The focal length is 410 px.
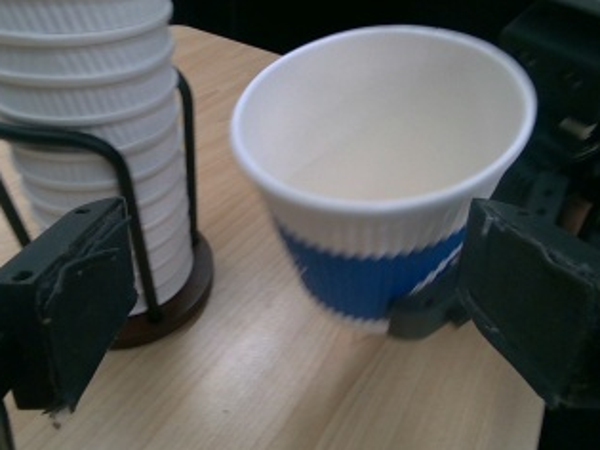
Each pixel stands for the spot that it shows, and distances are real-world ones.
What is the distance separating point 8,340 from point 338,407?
0.18 m

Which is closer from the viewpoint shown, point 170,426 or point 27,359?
point 27,359

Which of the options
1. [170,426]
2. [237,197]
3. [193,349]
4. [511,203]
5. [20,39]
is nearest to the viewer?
[20,39]

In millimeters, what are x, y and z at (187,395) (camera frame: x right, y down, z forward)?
(-58, 88, 210)

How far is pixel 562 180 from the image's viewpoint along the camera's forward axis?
0.526ft

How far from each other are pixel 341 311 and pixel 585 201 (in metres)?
0.10

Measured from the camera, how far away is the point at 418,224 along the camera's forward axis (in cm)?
11.0

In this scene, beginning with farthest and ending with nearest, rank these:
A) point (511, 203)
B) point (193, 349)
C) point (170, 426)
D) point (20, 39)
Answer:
point (193, 349) → point (170, 426) → point (511, 203) → point (20, 39)

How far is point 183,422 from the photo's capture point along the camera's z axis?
0.20m

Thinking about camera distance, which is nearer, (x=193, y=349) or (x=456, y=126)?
(x=456, y=126)

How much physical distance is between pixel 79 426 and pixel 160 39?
182 millimetres

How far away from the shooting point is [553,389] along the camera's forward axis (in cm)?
7.4

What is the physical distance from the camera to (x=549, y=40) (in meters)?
0.16

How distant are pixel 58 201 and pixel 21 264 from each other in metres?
0.12

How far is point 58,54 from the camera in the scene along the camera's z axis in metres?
0.13

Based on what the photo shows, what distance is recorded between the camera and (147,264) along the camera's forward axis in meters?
0.20

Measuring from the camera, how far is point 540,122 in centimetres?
17.6

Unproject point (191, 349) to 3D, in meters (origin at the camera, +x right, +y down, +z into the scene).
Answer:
(-0.061, 0.070, 0.229)

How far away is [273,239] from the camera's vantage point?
30.4 cm

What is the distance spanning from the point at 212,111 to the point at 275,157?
0.33 metres

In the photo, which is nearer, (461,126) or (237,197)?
(461,126)

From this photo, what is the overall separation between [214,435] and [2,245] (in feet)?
0.65

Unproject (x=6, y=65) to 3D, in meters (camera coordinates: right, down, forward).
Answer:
(-0.100, -0.055, 0.134)
